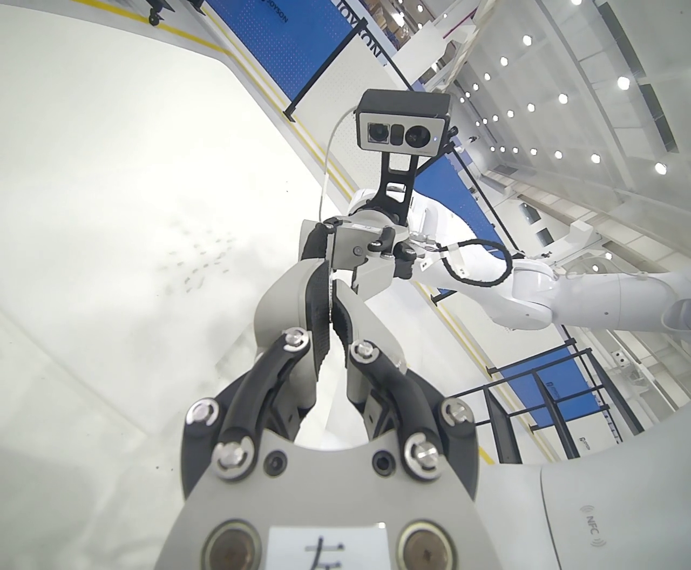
How far into the scene is the surface at <574, 222>, counting from the camera? Tell me briefly. Answer: It's 4.66 m away.
How far does the surface at <590, 216> lie from the point of view of this shot? Tell me briefly. Answer: About 4.66 m from the camera.
Given 7 m, is the surface at <526, 435> nearer the camera than that? Answer: yep
